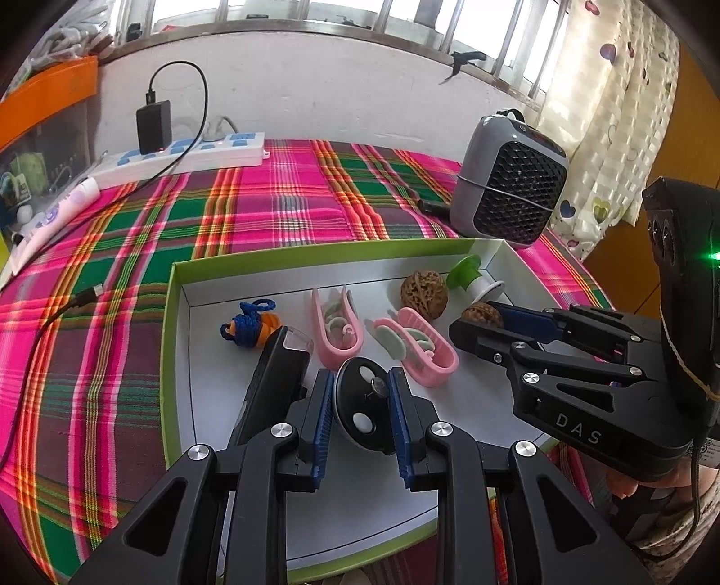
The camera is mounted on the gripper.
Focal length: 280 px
* **farther from camera (the spot at [449, 104] vs the spot at [201, 114]):** the spot at [449, 104]
* **the spot at [201, 114] ↔ the spot at [138, 412] distance:** 18.7 inches
* **3D distance between the spot at [253, 227] and the spot at [261, 239]:** 0.7 inches
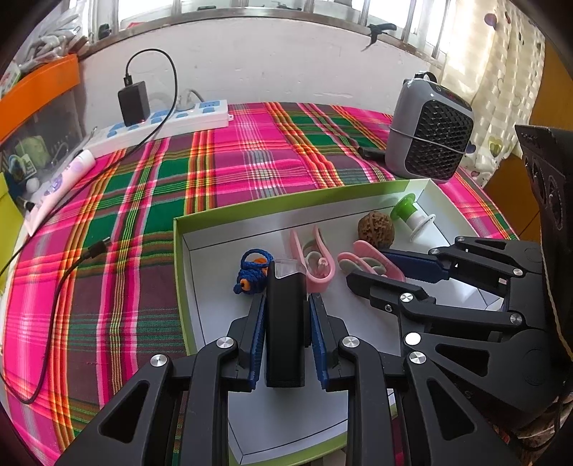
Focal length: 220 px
* **farther from camera (the spot at [173, 130] vs the spot at [354, 276]):** the spot at [173, 130]
* **the spot at [277, 56] ↔ the spot at [143, 260] distance:** 18.3 inches
* **3D distance between the spot at [187, 84] and the spot at [390, 190]:** 17.5 inches
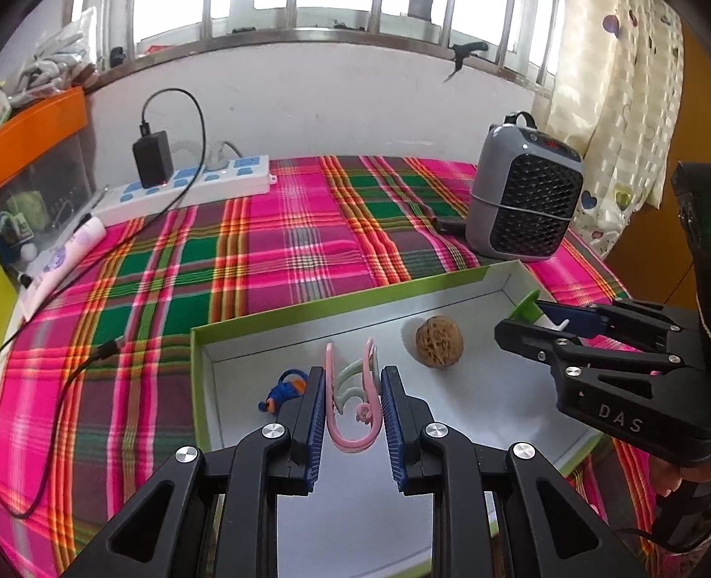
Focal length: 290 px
* **farther from camera (the spot at [521, 93] vs the spot at [355, 278]):** the spot at [521, 93]
* **the spot at [521, 93] ↔ the spot at [355, 278] distance:** 23.6 inches
* **3D distance between the spot at [212, 198] and the spot at [516, 153]:** 12.4 inches
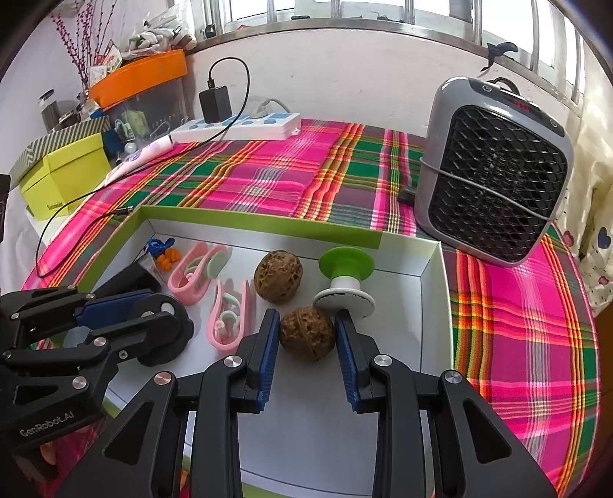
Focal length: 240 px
* **farther from camera (the spot at [328, 405] vs the spot at [222, 259]):** the spot at [222, 259]
* **the spot at [108, 178] ↔ the spot at [310, 156] distance:** 14.0 inches
* **3D distance between the spot at [222, 259] and the spot at [210, 105]:** 12.9 inches
